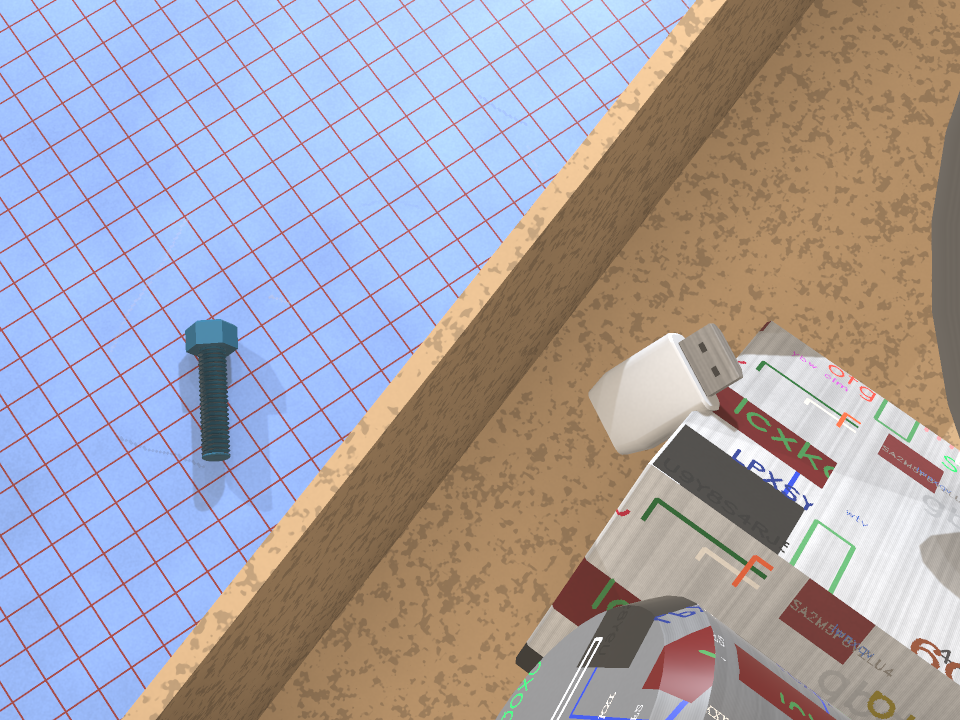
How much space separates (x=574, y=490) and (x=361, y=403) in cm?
6.4

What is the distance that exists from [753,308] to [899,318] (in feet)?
0.137

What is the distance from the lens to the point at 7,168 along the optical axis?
49.8 cm

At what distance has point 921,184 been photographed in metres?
0.503

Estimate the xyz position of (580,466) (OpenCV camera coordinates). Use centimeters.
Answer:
(2.8, 2.9, 47.4)

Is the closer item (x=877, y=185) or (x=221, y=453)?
(x=221, y=453)

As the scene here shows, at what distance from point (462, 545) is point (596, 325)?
2.89 inches

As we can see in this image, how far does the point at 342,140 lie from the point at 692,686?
26.0 centimetres

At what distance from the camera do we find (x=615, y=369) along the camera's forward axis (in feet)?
1.298

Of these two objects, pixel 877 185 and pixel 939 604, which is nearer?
pixel 939 604

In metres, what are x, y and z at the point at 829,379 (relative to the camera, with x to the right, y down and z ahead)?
(0.087, 0.005, 0.430)

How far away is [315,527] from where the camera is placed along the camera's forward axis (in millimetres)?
354

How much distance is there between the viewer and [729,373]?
0.384m

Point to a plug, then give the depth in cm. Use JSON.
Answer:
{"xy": [663, 387], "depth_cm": 38.9}

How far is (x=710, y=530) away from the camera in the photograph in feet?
1.175

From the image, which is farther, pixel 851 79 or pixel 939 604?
pixel 851 79

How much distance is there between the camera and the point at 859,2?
1.708ft

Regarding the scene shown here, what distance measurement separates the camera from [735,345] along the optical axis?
486 mm
